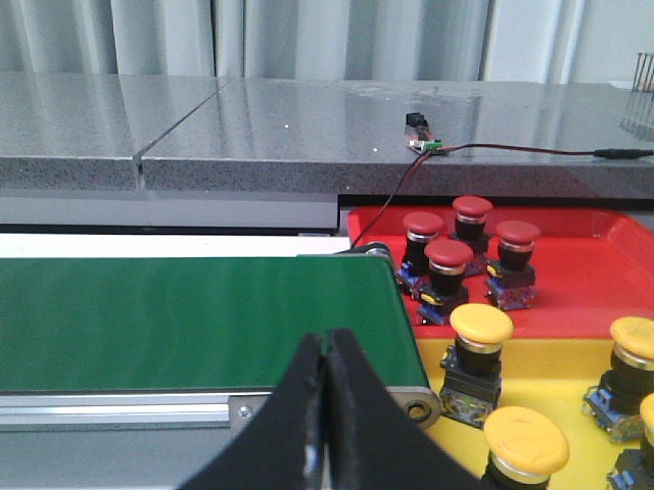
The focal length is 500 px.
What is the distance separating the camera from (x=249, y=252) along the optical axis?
56.5 centimetres

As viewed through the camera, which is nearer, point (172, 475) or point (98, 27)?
point (172, 475)

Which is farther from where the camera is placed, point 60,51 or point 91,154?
point 60,51

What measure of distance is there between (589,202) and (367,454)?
1.991 feet

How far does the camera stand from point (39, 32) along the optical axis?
117.6 centimetres

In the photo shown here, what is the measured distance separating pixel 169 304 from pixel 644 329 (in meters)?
0.31

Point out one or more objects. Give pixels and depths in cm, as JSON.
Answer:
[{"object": "red tray", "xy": [572, 286], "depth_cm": 49.9}, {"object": "yellow tray", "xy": [552, 378], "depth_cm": 38.0}]

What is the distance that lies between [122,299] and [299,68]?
98.9 cm

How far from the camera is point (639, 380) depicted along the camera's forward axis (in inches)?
12.27

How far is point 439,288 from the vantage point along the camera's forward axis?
40.8 cm

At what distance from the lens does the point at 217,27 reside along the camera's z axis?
3.807 feet

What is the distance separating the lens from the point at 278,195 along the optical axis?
584mm

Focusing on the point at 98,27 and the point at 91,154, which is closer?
the point at 91,154

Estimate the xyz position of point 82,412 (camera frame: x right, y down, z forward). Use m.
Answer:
(-0.128, 0.095, 0.269)

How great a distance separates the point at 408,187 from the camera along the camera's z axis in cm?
56.6

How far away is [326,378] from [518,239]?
37.6 cm

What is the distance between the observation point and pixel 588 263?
541 mm

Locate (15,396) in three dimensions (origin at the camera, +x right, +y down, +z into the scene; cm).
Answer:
(-16.2, 8.6, 26.8)
